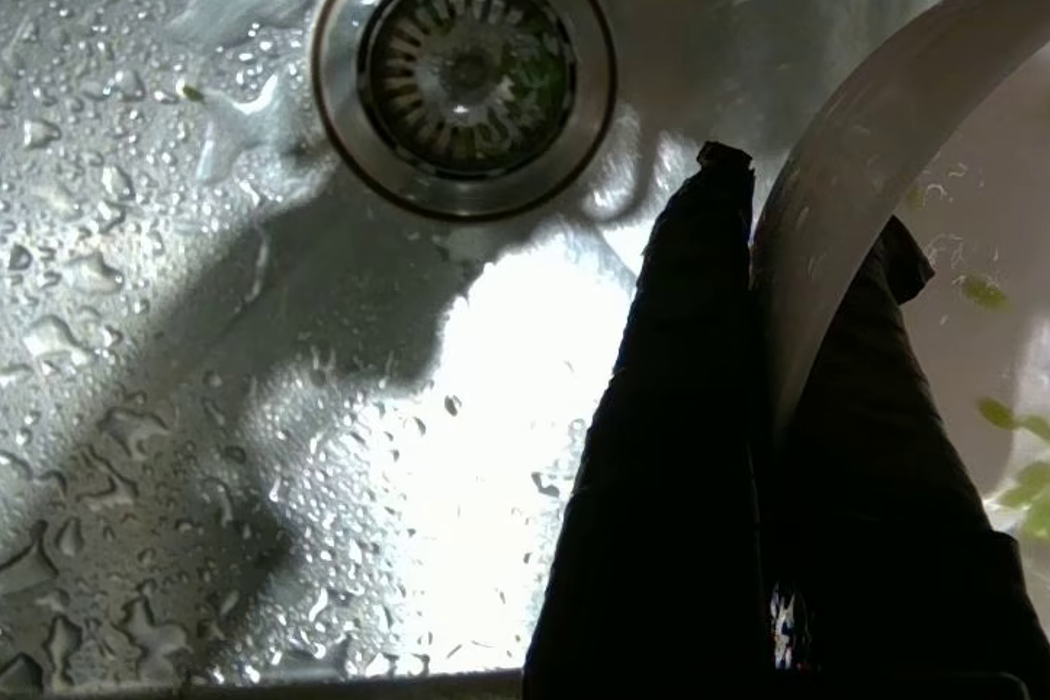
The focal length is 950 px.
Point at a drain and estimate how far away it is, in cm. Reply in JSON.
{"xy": [464, 76], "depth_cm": 39.8}
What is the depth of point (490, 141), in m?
0.40
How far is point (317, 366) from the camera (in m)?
0.41
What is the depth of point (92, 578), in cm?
40.1
